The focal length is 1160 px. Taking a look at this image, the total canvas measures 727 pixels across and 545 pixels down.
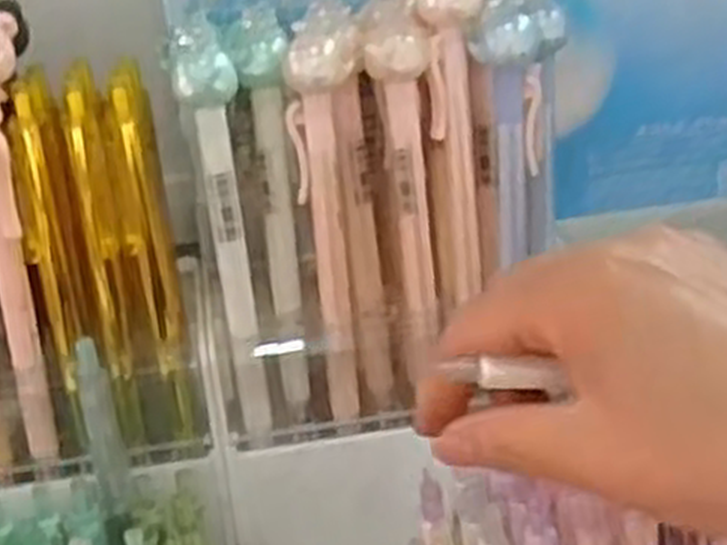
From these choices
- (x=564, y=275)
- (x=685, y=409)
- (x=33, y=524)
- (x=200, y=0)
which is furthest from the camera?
(x=200, y=0)

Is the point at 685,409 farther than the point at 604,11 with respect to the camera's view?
No

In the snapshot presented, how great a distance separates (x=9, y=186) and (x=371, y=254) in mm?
127

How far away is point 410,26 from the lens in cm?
37.9

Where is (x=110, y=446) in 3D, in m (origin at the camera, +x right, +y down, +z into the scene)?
(-0.083, 0.057, 0.379)

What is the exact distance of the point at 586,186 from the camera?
47.9cm

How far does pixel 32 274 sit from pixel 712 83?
27.9cm

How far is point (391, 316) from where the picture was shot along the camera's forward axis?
42.1 cm

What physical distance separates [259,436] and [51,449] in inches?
2.85

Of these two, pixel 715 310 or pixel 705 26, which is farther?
pixel 705 26

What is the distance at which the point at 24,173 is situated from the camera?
14.55 inches

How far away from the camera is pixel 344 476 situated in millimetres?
418

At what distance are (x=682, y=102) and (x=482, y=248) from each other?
12.2 centimetres

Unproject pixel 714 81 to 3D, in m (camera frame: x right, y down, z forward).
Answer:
(0.142, -0.077, 0.473)

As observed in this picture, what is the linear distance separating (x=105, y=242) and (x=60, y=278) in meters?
0.020

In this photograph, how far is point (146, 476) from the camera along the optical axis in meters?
0.384

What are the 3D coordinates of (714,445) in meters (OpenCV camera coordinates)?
(0.078, 0.038, 0.256)

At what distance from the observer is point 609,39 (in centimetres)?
46.1

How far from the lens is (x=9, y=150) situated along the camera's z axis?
1.192ft

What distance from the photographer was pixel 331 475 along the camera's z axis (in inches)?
16.42

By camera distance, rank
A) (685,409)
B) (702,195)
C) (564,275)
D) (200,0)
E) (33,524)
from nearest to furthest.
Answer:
(685,409), (564,275), (33,524), (200,0), (702,195)

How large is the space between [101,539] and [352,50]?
0.173 metres

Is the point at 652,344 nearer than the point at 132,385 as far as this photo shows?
Yes
